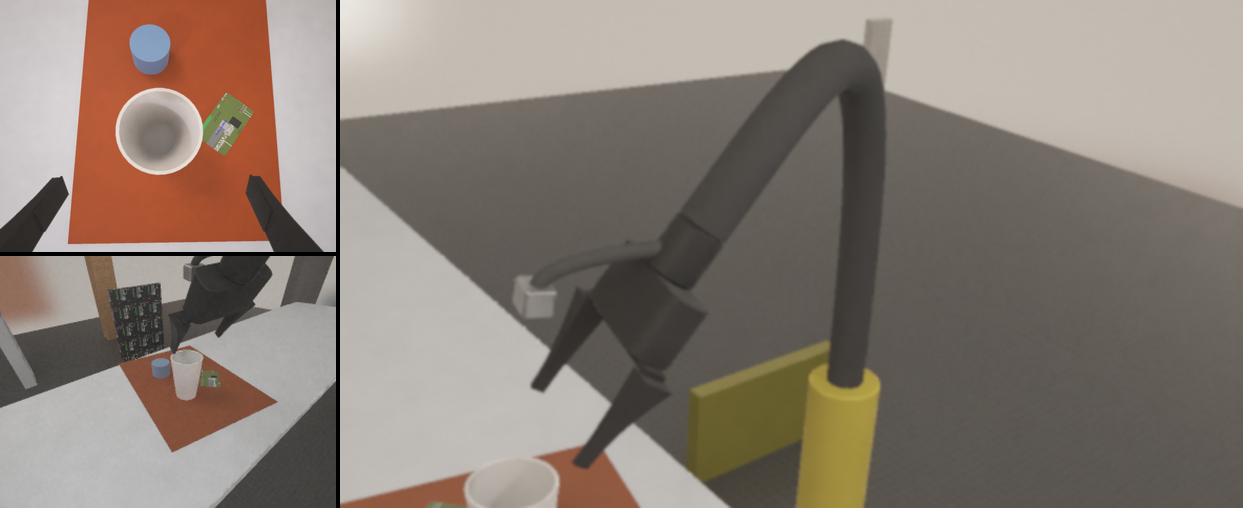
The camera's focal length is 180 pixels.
### Compute the depth of the cup near column 159, row 131 in camera coordinates.
about 10.8 in

### Tell me the distance from the viewpoint to the surface at column 243, row 62.
about 11.9 in

### Looking at this photo, what's the depth of the card near column 225, row 124?
about 11.2 in

### the depth at the surface at column 283, row 130?
about 11.5 in

### Is the surface at column 316, row 60 less than 30 in from the camera? True or false?
true

### Could you work out the distance between the cup near column 159, row 131 and the cylinder near column 150, row 49?
about 4.5 in

### what depth is the surface at column 291, row 88 at
about 11.9 in

